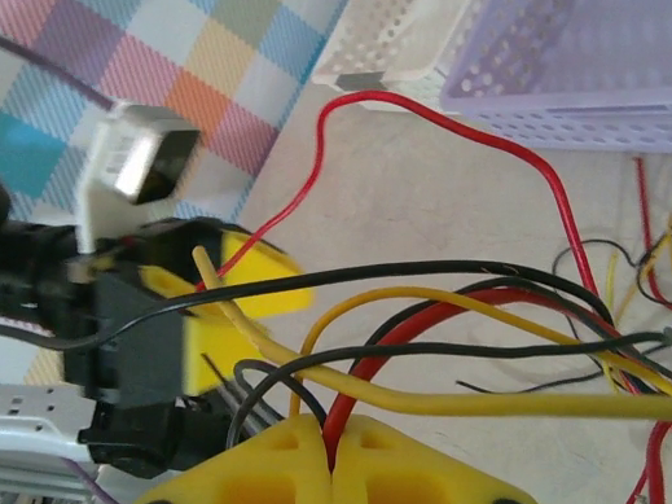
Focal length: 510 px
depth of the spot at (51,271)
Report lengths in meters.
0.251 m.
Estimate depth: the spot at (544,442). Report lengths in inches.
12.0 in.
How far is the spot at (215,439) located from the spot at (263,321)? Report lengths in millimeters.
143 mm.
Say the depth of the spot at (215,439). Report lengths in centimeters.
51.5 cm.
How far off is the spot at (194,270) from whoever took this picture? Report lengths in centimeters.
28.8 cm.
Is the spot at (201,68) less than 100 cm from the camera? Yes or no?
Yes.
